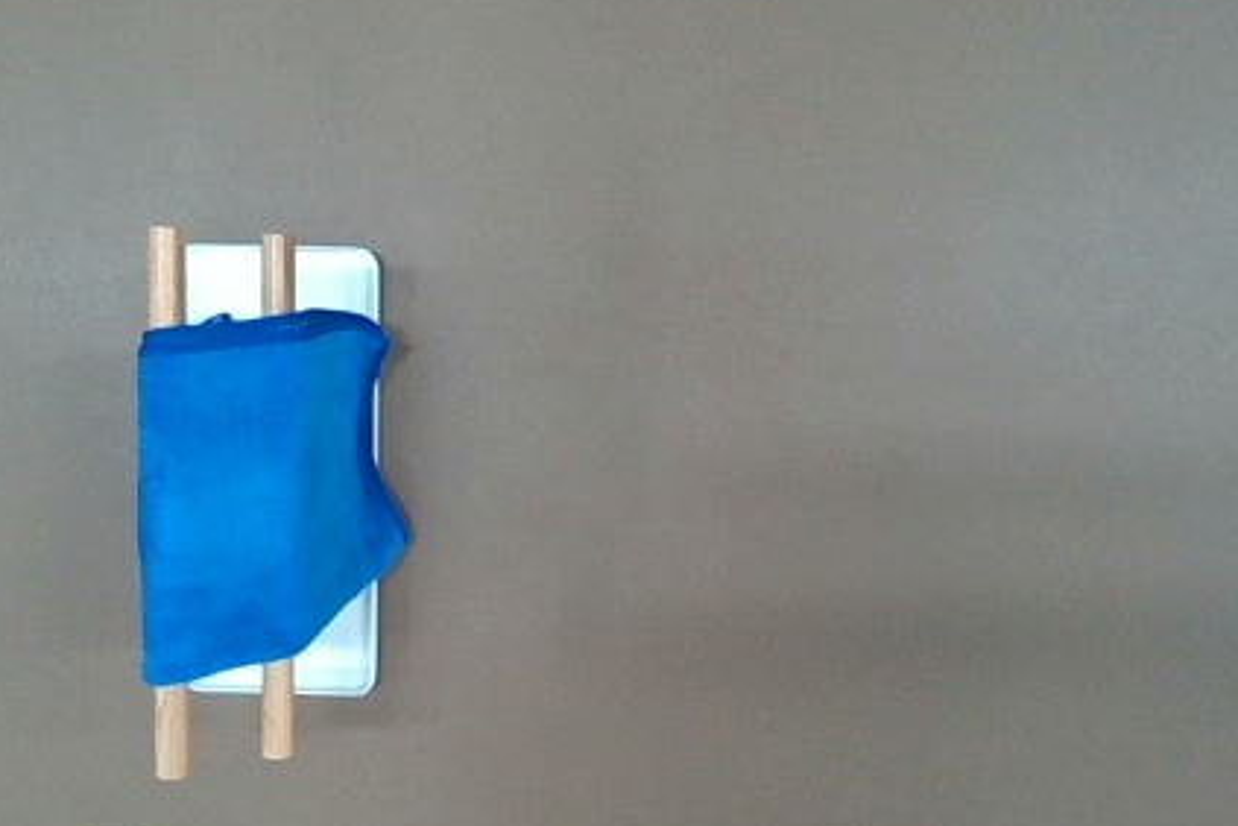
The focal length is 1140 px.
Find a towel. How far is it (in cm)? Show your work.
Pixel: (273, 522)
Edge pixels: (263, 322), (277, 658)
Span in the image = sqrt((277 - 263)**2 + (658 - 322)**2) = 336 px
Physical span ~ 15.1 cm
Depth = focal length * physical span / span in the image = 1140 * 15.1 / 336 = 51.2 cm
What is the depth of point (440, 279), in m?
0.610
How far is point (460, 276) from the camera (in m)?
0.610
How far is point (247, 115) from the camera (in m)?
0.601
